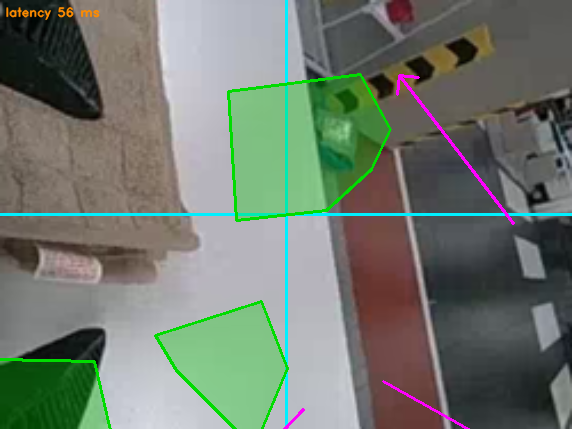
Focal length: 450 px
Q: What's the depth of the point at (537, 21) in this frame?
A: Roughly 1.77 meters.
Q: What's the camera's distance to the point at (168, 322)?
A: Roughly 0.25 meters from the viewpoint.
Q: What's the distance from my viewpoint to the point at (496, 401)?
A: 3.68 meters or so.
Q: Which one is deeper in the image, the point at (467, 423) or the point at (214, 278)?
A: The point at (467, 423) is deeper.
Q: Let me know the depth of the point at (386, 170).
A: Approximately 2.89 meters.
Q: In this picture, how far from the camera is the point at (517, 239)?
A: Its depth is about 6.17 meters.
